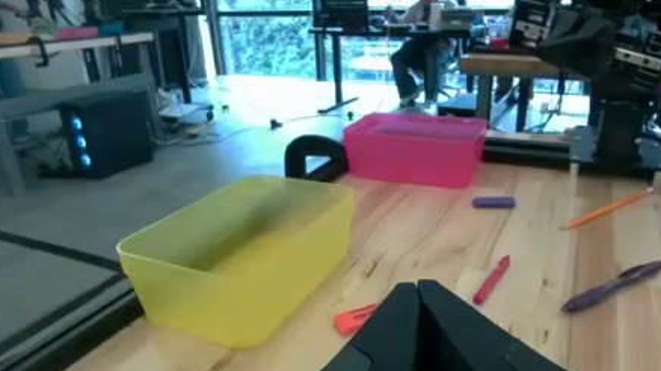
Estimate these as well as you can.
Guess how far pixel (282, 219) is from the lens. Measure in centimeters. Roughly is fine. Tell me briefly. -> Looks like 51 centimetres.
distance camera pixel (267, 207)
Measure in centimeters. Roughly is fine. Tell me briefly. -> 51 centimetres from the camera.
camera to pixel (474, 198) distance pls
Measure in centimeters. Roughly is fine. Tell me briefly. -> Approximately 59 centimetres.
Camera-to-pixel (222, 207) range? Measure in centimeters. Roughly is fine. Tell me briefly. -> Looks like 48 centimetres.
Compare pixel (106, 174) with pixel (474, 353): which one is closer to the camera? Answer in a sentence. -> Pixel (474, 353) is in front.
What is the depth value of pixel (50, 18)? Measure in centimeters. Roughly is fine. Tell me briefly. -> 326 centimetres from the camera.
